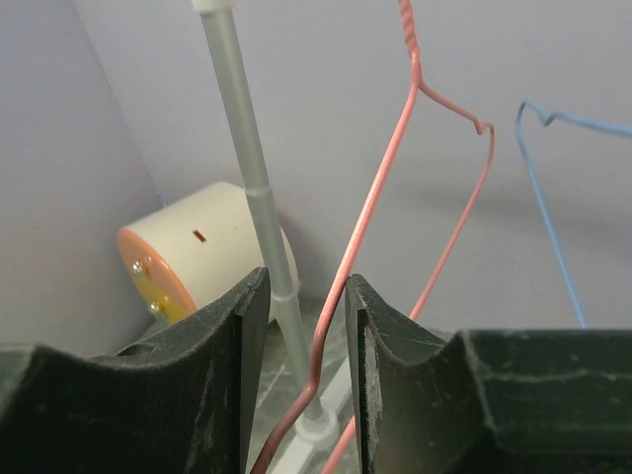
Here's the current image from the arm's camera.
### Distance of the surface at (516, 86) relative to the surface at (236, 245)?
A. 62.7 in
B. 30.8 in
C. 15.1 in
C. 15.1 in

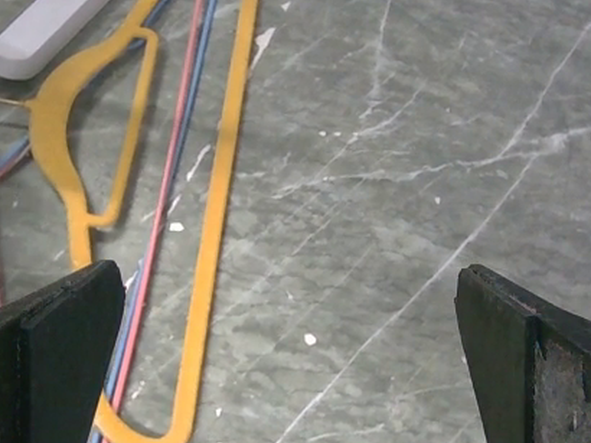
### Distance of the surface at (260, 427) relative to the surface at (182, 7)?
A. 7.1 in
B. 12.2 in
B. 12.2 in

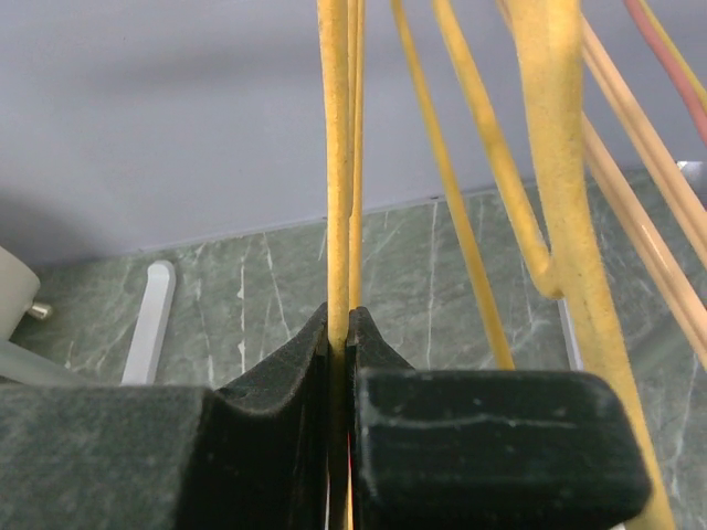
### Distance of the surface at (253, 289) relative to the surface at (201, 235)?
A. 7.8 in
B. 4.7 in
B. 4.7 in

